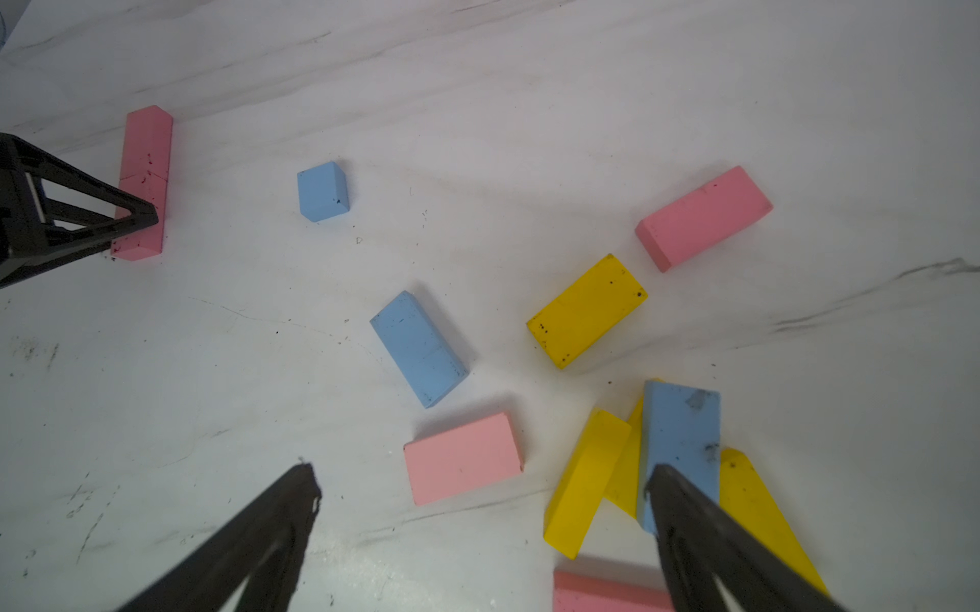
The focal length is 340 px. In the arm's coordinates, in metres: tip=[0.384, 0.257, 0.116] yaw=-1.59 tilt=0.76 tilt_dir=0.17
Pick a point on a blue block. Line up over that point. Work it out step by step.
Blue block: at (682, 429)
Going straight down, the gripper lands at: (509, 447)
Gap right in the image ≈ 0.079 m
Gap up in the image ≈ 0.011 m
Image right, in the arm's axes = (cos(yaw), sin(yaw)) = (cos(-1.59), sin(-1.59)) = (-0.019, -1.000)
Image up, in the arm's axes = (-sin(yaw), cos(yaw)) = (1.000, -0.019)
Move = gap right × image right + gap up × image up = 0.079 × (-0.019, -1.000) + 0.011 × (1.000, -0.019) = (0.009, -0.079) m
Goal = tip + move = (0.384, 0.257) + (0.009, -0.079) = (0.393, 0.178) m
Length of the move = √(0.009² + (-0.079)²) = 0.080 m
Lined up before the move (within 0.02 m)? 0.080 ≥ 0.02, so no
